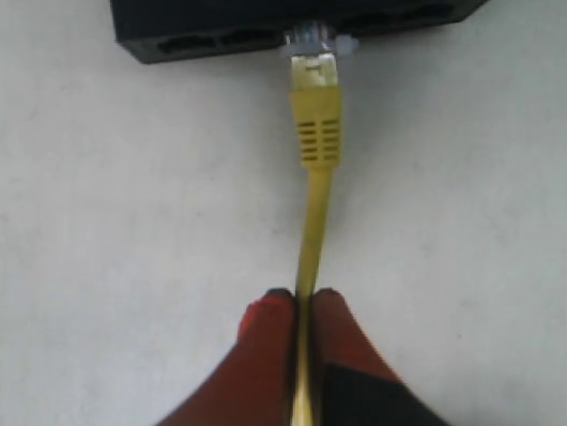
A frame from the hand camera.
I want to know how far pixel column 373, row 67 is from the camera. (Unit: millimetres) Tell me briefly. In camera coordinates, pixel column 373, row 67 has a depth of 141 millimetres.
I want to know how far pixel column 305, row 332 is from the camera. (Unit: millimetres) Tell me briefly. In camera coordinates, pixel column 305, row 332 has a depth of 107 millimetres.
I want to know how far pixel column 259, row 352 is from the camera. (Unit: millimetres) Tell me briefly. In camera coordinates, pixel column 259, row 352 has a depth of 88 millimetres.
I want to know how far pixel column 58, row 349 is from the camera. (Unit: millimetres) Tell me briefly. In camera coordinates, pixel column 58, row 349 has a depth of 152 millimetres.
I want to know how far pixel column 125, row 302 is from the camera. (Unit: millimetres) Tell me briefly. In camera coordinates, pixel column 125, row 302 has a depth of 150 millimetres.
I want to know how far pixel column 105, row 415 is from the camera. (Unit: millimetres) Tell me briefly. In camera coordinates, pixel column 105, row 415 has a depth of 156 millimetres.
